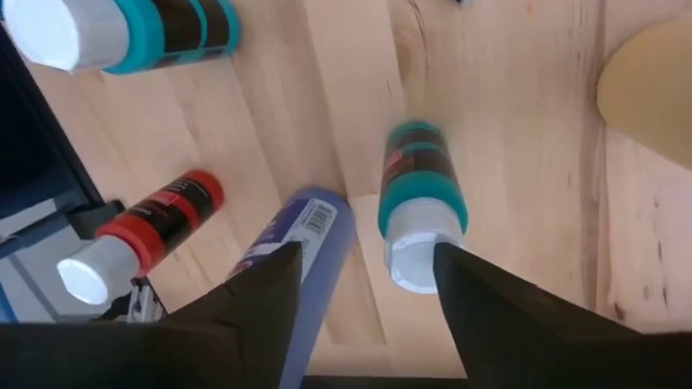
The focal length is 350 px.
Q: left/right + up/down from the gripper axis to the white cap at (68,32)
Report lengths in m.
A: 0.095 m left, 0.065 m up
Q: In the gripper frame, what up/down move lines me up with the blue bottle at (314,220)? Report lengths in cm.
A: 2.2 cm down
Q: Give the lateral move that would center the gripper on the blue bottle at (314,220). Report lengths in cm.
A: 2.6 cm left
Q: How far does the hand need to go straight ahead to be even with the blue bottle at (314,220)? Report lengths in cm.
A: ~7.4 cm
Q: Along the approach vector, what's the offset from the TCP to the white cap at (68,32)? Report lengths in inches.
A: ~0.9 in
